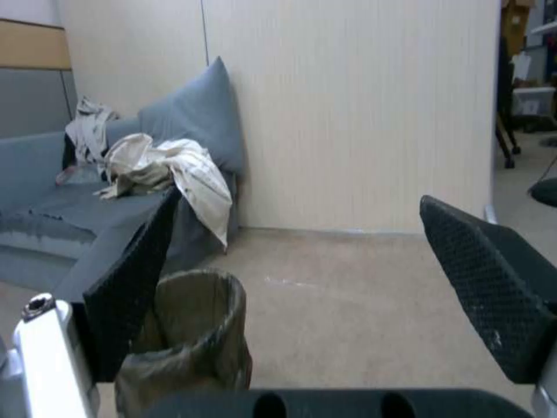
The depth of the point at column 397, row 350 is 0.70 m.
By my estimate, the point at column 235, row 62 is 1.39 m from the camera.
From the viewpoint of this photo, the point at column 279, row 20 is 1.27 m away.
The distance from the camera to the point at column 380, row 270 is 1.03 m.
In this image, the depth of the point at column 406, row 253 is roughly 1.10 m.
In camera coordinates, the point at column 147, row 22 has a depth of 1.60 m.
